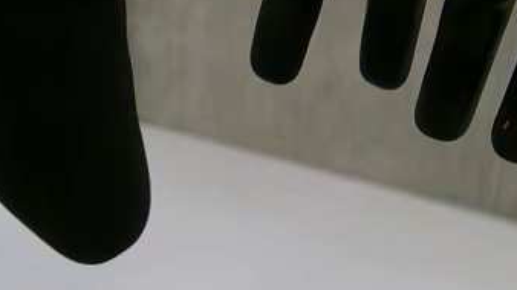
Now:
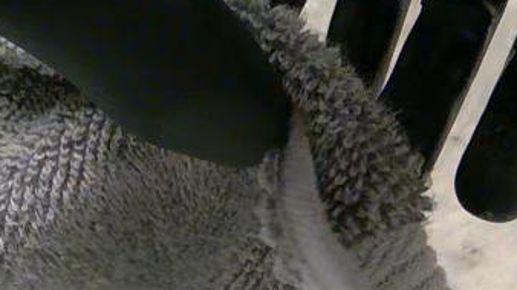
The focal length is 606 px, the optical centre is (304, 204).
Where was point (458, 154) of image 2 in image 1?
out of view
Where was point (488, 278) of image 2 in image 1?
out of view
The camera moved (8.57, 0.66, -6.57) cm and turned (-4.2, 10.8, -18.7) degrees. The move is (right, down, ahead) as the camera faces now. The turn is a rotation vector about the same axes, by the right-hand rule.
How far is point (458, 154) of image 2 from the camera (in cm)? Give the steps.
Same point in image 1: out of view, so can't triangulate
Depth ≈ 62.4 cm
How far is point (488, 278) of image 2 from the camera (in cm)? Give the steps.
Same point in image 1: out of view, so can't triangulate
Depth ≈ 62.6 cm
